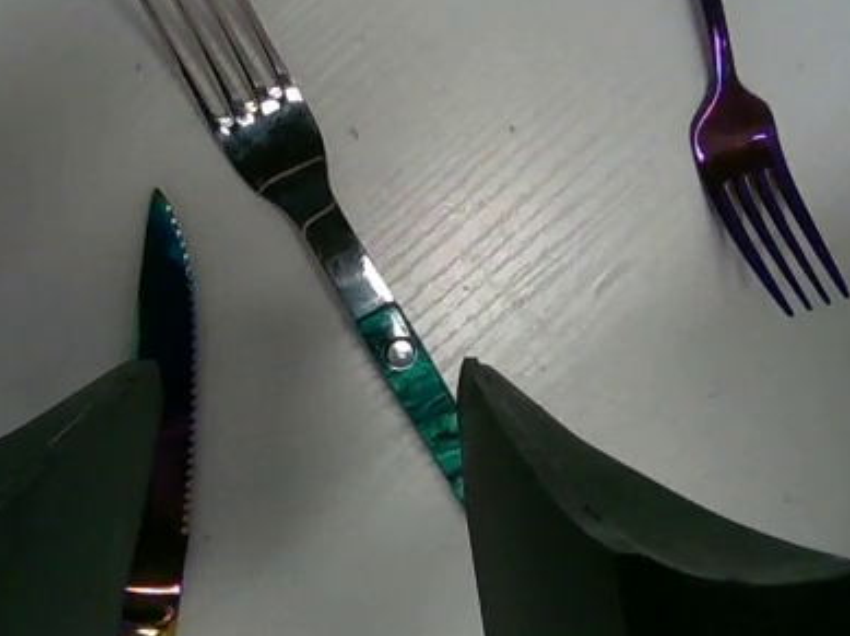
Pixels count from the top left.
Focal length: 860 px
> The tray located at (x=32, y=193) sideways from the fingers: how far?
This photo doesn't show any tray.
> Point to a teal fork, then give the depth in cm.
(x=298, y=197), 21.5 cm
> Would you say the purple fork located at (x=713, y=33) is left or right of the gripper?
Right.
